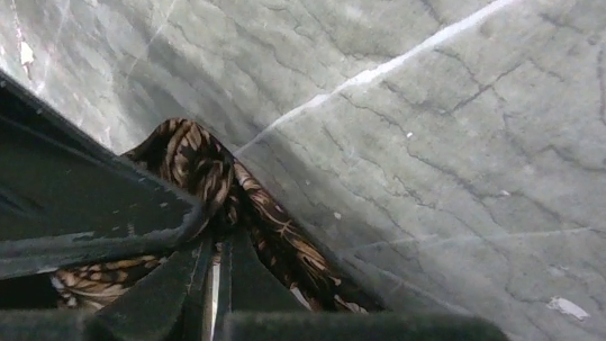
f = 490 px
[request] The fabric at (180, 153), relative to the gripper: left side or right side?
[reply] Left.
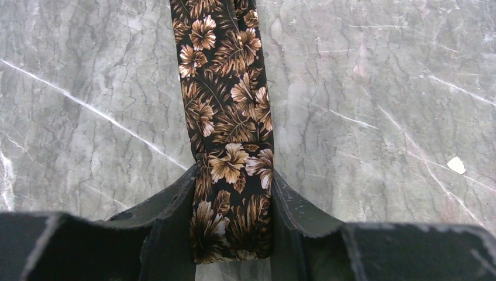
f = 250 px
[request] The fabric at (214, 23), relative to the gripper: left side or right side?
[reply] Left.
